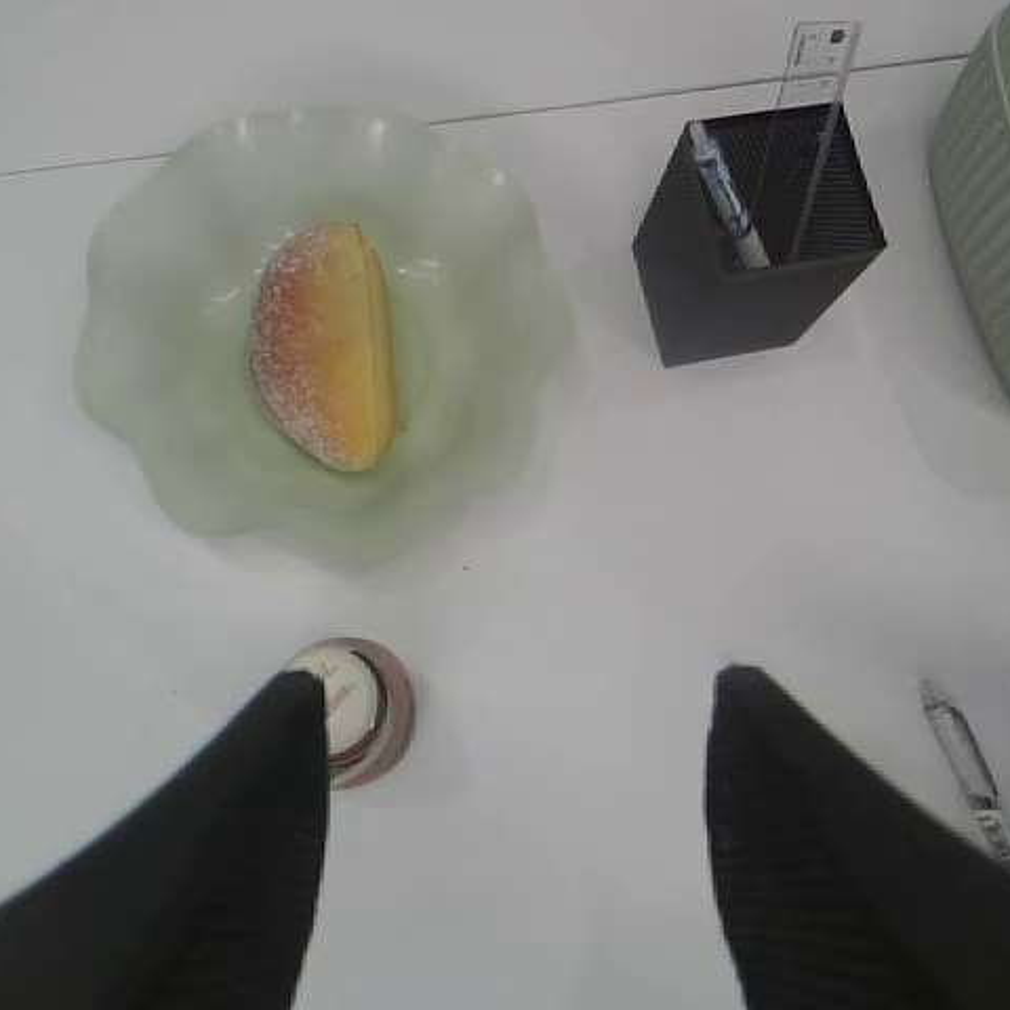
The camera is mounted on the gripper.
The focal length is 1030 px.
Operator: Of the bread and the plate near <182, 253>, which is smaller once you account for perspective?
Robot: the bread
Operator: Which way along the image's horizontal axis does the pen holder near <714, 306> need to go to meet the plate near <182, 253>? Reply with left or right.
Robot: left
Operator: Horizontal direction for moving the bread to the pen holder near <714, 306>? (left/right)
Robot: right
